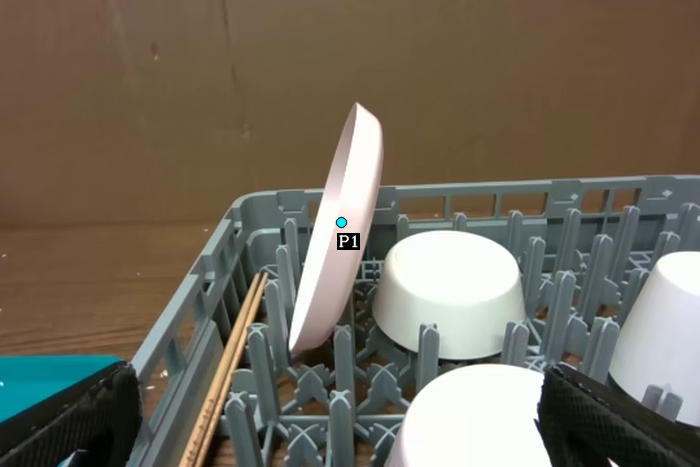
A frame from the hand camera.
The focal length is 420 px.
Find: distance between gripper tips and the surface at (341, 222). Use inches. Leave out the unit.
5.4
